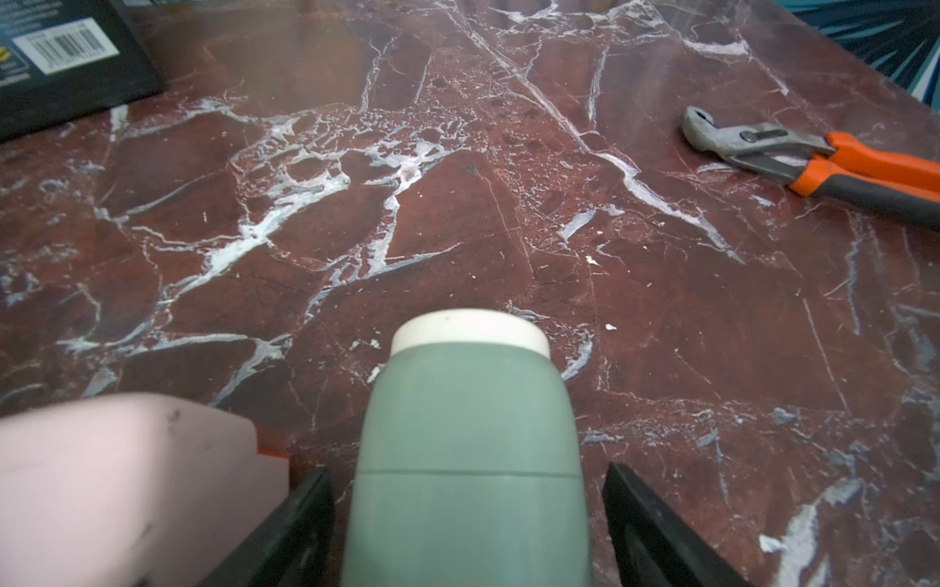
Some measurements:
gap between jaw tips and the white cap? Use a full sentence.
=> The white cap lies roughly 4.3cm from the fingertips.
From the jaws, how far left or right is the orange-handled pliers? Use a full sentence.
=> For the fingers to line up with the orange-handled pliers, the hand should shift 23.7cm right.
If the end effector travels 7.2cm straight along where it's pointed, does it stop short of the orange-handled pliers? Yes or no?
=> yes
